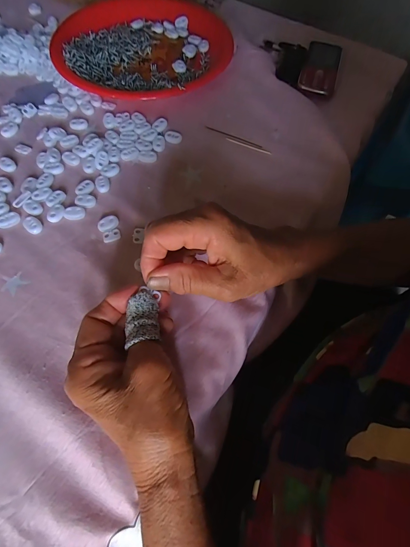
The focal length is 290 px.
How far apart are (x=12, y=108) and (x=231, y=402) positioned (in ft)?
1.45

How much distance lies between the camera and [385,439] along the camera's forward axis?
0.15 metres

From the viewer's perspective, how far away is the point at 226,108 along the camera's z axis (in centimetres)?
39.3

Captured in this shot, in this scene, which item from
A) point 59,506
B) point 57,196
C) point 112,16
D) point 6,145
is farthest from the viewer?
point 112,16

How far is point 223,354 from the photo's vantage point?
25.6 centimetres

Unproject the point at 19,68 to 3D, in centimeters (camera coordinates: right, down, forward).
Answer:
(-26.4, -29.1, 41.4)

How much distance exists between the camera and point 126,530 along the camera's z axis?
0.20 metres

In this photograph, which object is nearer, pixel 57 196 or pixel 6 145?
pixel 57 196

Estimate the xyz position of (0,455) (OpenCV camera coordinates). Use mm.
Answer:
(-153, 136, 217)

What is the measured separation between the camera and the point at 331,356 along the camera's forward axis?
0.802 feet

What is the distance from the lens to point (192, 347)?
10.19 inches

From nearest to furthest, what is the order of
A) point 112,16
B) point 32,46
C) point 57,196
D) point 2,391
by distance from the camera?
point 2,391, point 57,196, point 32,46, point 112,16

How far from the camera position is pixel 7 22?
1.540ft

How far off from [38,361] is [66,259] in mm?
99

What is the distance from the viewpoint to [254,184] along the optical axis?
349 millimetres

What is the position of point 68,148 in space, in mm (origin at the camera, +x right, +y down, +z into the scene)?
(-165, -151, 354)

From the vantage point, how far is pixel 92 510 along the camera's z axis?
0.20m

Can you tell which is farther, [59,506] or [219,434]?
[219,434]

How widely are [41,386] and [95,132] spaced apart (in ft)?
1.00

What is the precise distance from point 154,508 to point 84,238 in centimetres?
24.0

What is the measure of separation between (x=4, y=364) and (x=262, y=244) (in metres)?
0.23

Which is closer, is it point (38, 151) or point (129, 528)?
point (129, 528)

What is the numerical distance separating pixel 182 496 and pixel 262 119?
16.19 inches
